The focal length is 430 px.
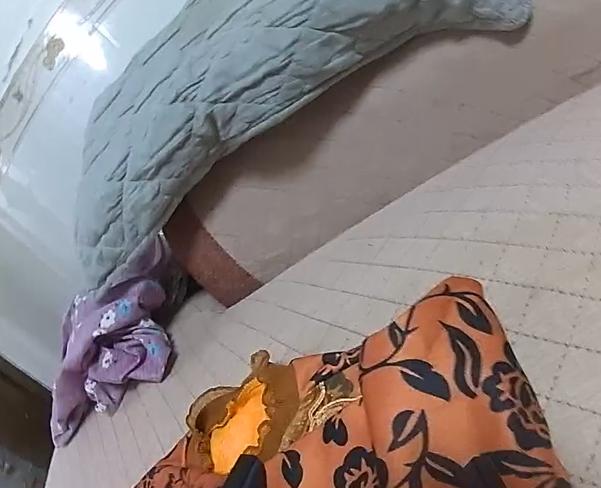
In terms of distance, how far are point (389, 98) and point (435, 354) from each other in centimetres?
32.3

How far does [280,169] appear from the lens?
0.50 meters

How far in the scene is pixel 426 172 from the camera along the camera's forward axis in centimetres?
47.1

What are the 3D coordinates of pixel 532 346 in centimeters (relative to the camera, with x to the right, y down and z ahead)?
(13.3, 5.4, 21.5)

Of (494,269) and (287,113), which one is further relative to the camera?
(287,113)

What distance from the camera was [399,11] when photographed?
1.227ft

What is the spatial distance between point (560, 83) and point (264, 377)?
436 mm

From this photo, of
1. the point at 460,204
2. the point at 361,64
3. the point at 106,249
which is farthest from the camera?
the point at 106,249

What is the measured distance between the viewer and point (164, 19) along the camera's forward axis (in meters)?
0.68

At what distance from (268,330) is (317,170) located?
0.19 meters

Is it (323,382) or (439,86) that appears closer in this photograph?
(323,382)

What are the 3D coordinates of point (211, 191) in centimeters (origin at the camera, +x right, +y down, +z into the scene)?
(-11.2, -6.9, 53.0)

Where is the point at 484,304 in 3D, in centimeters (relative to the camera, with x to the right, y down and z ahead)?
(10.3, 3.1, 22.5)

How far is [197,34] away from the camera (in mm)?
499

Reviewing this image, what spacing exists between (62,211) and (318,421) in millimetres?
877

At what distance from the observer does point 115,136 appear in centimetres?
53.7

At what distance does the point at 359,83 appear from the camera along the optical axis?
43.9 cm

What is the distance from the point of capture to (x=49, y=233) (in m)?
0.94

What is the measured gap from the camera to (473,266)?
296mm

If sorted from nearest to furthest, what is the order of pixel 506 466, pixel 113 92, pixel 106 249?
pixel 506 466
pixel 106 249
pixel 113 92

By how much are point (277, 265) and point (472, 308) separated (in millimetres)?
360

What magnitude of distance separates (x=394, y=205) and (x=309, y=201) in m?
0.10

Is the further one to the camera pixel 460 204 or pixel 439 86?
pixel 439 86
